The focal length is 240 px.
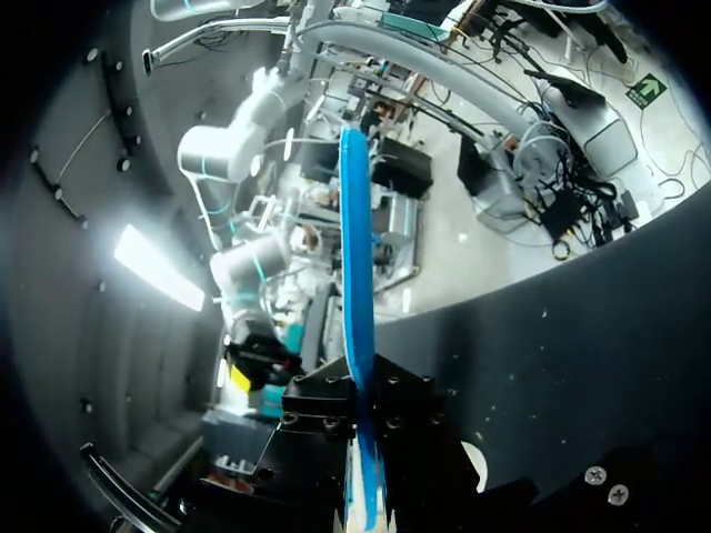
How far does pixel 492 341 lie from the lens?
207 millimetres

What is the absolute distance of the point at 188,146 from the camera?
1.180ft

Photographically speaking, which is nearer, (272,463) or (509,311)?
(272,463)

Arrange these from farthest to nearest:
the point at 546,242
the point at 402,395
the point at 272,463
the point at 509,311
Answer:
the point at 546,242 → the point at 509,311 → the point at 402,395 → the point at 272,463

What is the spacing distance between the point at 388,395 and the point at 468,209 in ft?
5.220

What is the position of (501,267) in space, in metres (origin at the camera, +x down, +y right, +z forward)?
(-0.028, 0.703, 1.030)

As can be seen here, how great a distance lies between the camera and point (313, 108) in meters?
4.401

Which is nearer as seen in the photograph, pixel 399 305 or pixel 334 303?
pixel 334 303

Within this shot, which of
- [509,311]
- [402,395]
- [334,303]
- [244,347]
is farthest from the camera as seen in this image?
[334,303]

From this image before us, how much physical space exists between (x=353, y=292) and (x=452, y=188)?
185.1cm

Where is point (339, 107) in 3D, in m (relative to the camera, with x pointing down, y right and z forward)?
(-3.738, -0.492, 4.344)

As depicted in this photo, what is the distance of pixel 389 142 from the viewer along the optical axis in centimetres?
197.7

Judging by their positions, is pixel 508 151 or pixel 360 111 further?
pixel 360 111

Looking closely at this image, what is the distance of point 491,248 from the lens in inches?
44.60

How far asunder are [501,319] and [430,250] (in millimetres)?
1656

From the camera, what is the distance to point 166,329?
2.765 metres

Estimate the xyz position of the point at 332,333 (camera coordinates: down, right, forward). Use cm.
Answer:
(37.7, -17.5, 141.2)

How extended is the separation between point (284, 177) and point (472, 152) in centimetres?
549.6

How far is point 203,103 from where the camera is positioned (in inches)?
79.95

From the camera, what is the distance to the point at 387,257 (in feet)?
7.686

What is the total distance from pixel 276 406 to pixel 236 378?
73.40 inches

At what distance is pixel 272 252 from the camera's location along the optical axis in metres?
0.483

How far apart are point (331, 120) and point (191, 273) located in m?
4.336
